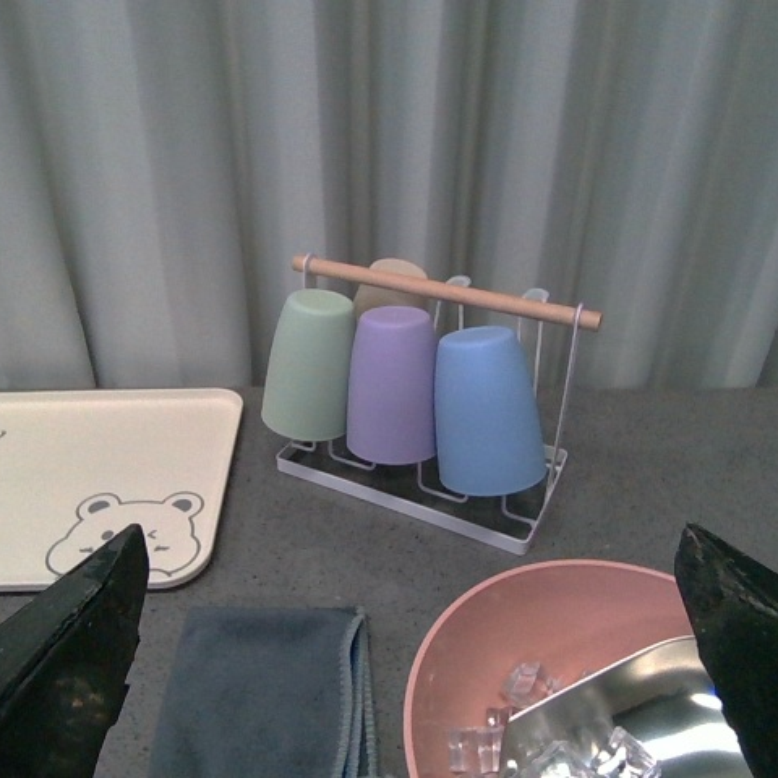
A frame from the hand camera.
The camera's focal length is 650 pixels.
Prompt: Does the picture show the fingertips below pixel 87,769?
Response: No

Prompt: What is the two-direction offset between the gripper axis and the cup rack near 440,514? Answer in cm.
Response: Right: 6.5 cm / down: 26.6 cm

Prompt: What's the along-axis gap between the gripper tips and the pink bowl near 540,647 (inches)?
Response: 6.3 in

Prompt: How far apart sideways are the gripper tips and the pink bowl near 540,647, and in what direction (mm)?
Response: Right: 97 mm

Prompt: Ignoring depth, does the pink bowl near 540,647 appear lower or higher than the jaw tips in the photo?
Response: Lower

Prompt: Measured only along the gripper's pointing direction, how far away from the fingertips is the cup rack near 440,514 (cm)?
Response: 31.9 cm

